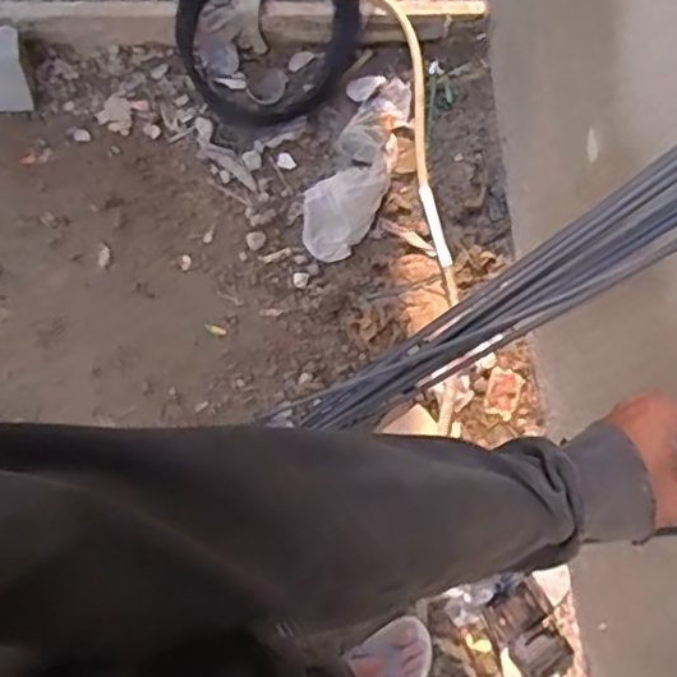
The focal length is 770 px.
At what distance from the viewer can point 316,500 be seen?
418 millimetres

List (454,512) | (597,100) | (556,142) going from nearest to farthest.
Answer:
1. (454,512)
2. (597,100)
3. (556,142)

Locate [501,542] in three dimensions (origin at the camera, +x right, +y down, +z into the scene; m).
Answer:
(0.097, 0.117, 0.475)

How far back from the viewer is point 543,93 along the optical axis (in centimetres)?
133.0

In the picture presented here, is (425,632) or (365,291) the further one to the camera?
(365,291)

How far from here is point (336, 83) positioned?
5.816 feet

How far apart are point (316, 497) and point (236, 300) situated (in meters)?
1.241

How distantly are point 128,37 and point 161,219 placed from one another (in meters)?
0.450

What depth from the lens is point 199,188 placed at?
5.584 feet

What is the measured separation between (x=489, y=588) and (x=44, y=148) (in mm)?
1292

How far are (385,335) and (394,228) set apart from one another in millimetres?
255

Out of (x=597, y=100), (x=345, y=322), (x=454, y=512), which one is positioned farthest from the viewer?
(x=345, y=322)

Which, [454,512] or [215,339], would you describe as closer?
[454,512]

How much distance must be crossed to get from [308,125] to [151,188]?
0.374 metres

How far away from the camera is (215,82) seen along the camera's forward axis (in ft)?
5.752

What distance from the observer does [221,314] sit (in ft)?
5.292

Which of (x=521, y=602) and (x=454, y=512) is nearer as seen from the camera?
(x=454, y=512)

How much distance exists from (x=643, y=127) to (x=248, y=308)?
2.969ft

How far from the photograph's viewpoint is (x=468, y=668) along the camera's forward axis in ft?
4.626

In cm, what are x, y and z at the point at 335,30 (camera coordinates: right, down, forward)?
(-1.0, -73.8, 176.6)

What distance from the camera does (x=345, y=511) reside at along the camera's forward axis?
0.422 metres

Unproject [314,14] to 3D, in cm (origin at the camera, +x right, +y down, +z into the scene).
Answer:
(-5.9, -77.3, 175.9)

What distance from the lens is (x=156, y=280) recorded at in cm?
165.3
